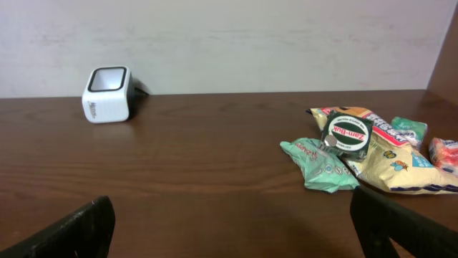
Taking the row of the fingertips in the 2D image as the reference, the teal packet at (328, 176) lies above it.
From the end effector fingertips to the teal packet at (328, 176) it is 10in.
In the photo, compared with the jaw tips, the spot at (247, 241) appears lower.
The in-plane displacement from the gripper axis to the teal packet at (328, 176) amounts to 5in right and 5in down.
